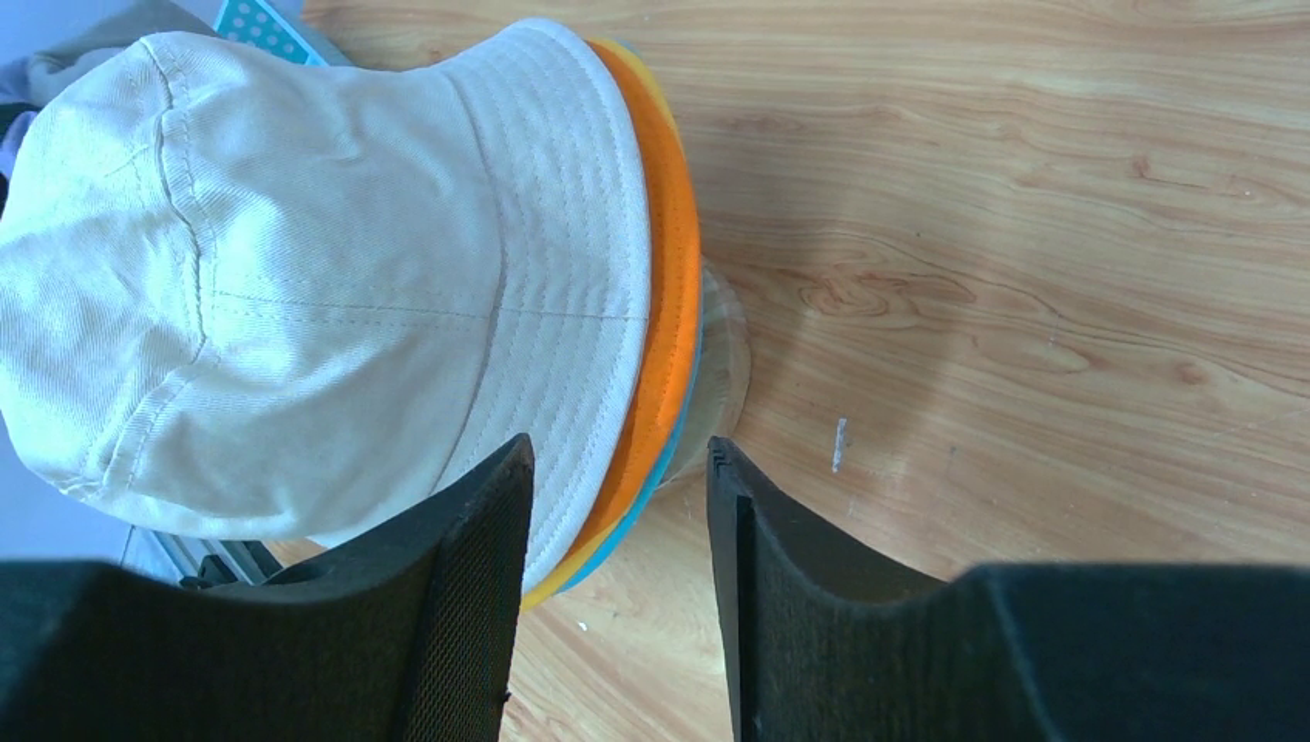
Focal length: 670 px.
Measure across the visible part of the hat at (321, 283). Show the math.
Physical size: about 14.4 cm
Endpoints: (281, 537), (356, 70)
Size in pixels = sqrt((356 - 281)^2 + (537 - 70)^2) = 473 px
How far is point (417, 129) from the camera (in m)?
0.197
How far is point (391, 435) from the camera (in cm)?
19.3
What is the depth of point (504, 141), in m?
0.208
